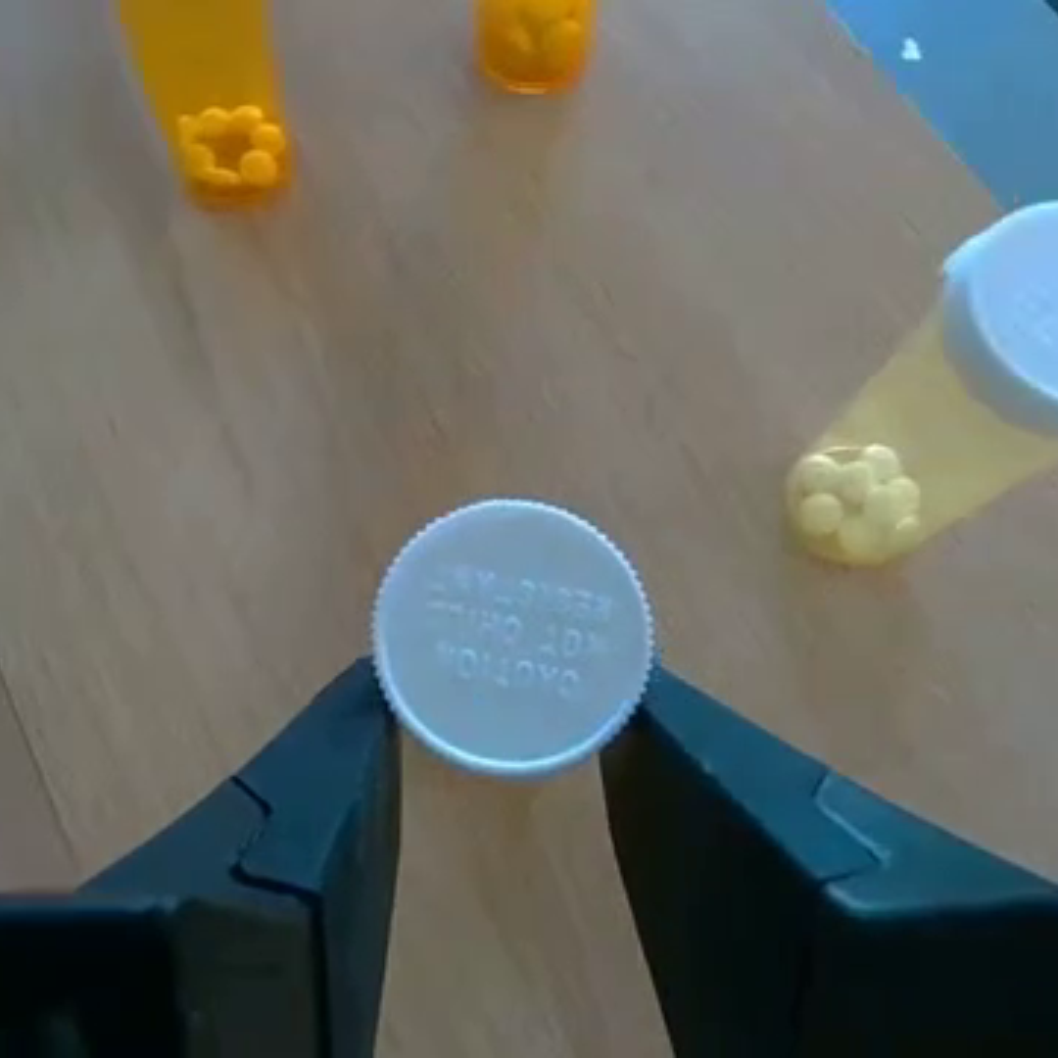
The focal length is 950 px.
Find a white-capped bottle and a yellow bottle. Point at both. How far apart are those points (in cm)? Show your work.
White-capped bottle: pixel (512, 636), depth ≈ 9.0 cm
Yellow bottle: pixel (1006, 374), depth ≈ 9.8 cm
Gap in the image plane ≈ 5.8 cm
Depth gap = 9.8 − 9.0 = 0.8 cm
Straight-line distance = √(gap in the image plane² + depth gap²) = √(5.8² + 0.8²) = 5.9 cm
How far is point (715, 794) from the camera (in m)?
0.073
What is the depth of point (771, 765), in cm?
7.6
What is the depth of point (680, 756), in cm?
8.0
